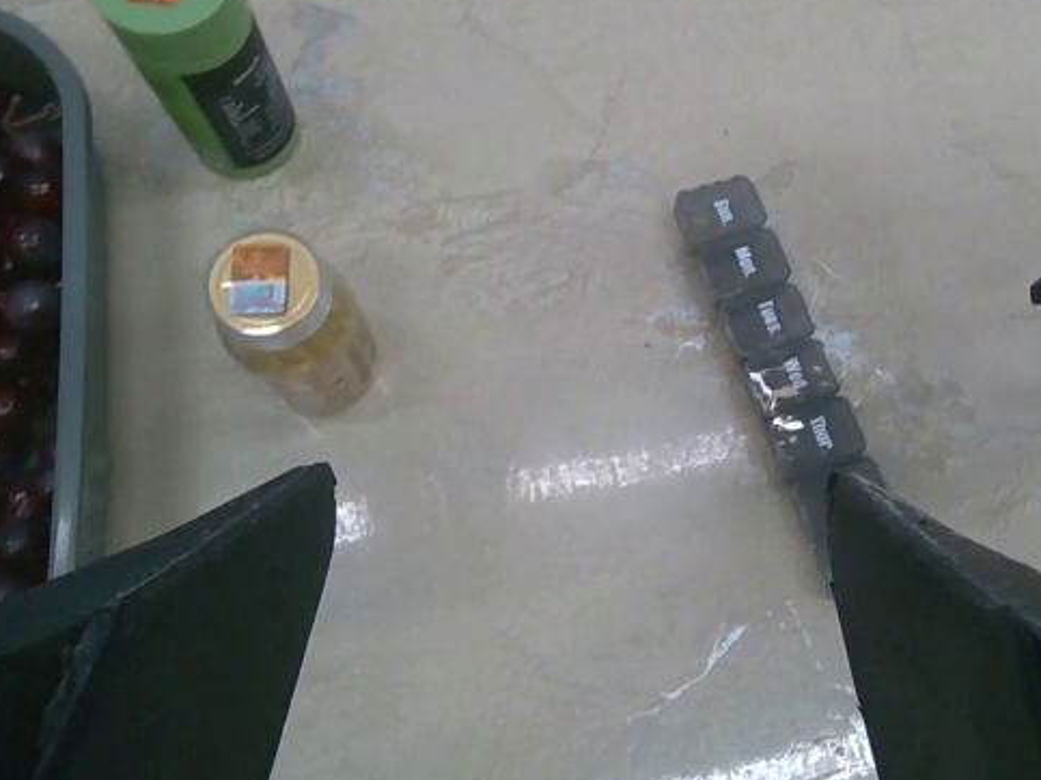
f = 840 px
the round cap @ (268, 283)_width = 3.8 centimeters
